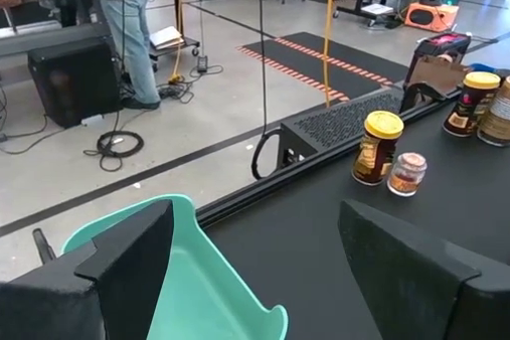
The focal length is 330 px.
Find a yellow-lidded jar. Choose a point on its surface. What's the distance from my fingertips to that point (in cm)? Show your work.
Where the fingertips would meet: pixel (255, 219), depth ≈ 11.0 cm
Yellow-lidded jar: pixel (384, 123), depth ≈ 45.5 cm
Ahead = object depth - fingertip depth = 45.5 - 11.0 = 34.5 cm
Right of the fingertips ≈ 21.4 cm
Down from the fingertips ≈ -7.4 cm
Distance = √(ahead² + right² + down²) = √(34.5² + 21.4² + (-7.4)²) = 41.3 cm
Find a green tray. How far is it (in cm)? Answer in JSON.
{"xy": [209, 309], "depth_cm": 35.1}
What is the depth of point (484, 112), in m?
0.58
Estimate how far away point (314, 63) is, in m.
3.11
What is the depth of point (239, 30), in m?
3.95
